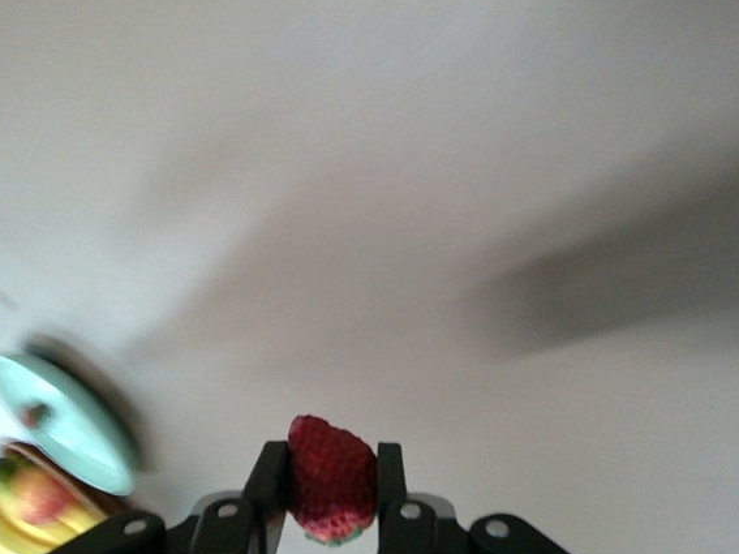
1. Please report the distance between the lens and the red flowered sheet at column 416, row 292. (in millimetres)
Not in view
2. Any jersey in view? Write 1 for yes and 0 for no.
0
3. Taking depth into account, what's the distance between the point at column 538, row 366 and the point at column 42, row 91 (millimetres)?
309
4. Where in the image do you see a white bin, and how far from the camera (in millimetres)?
Not in this picture
